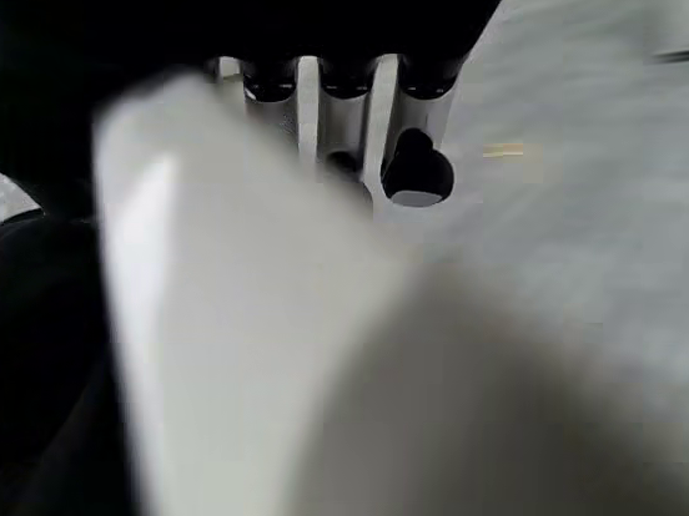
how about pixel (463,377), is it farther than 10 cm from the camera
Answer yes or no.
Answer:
no
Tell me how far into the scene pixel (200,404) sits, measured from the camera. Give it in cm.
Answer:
I'd estimate 5.9 cm.
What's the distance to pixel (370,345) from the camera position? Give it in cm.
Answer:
I'd estimate 9.6 cm.
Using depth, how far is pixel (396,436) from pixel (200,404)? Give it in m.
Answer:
Roughly 0.031 m.
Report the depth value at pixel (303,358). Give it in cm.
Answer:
It's 6.2 cm away.
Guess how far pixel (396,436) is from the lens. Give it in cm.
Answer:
That's 6.3 cm.
